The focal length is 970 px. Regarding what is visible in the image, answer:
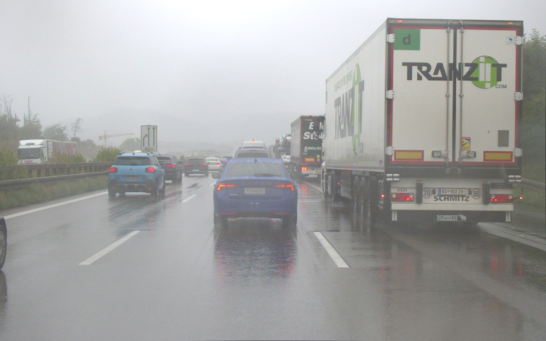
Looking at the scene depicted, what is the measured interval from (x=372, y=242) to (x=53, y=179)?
1800 cm

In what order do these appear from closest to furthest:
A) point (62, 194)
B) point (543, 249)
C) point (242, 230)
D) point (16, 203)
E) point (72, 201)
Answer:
point (543, 249) < point (242, 230) < point (16, 203) < point (72, 201) < point (62, 194)

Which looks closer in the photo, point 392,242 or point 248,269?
point 392,242

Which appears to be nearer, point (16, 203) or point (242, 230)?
point (242, 230)

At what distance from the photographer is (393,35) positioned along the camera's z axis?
18016mm

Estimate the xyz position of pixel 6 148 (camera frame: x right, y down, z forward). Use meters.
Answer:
(-7.66, -0.52, 28.21)

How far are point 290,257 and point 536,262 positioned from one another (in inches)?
186

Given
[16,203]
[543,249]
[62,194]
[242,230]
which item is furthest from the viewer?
[62,194]

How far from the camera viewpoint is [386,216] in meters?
18.1

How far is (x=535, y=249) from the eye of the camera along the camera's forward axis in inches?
711

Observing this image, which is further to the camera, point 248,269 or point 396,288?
point 248,269

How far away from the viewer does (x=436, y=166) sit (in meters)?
18.0

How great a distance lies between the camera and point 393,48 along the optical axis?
1802cm

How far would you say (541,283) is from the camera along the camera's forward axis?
701 inches

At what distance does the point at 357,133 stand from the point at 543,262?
163 inches

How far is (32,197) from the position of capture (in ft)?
93.1

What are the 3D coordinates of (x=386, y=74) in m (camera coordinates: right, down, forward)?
(2.14, -1.70, 18.09)

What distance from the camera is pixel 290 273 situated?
19.3m

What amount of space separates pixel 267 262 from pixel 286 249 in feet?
1.49

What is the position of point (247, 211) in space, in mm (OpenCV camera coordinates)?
(-464, 873, 19277)

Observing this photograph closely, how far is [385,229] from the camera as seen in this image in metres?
18.1

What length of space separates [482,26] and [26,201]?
49.6ft

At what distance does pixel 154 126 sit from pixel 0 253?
63822 millimetres
